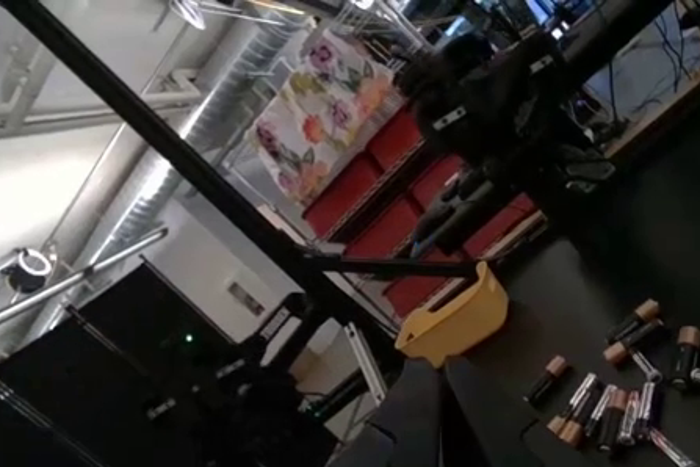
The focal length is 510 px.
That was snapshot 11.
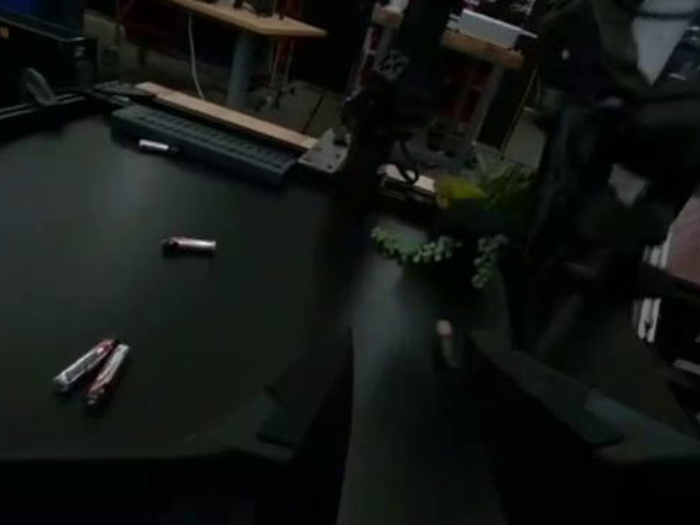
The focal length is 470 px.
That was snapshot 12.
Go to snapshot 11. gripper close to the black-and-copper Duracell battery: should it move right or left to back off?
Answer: left
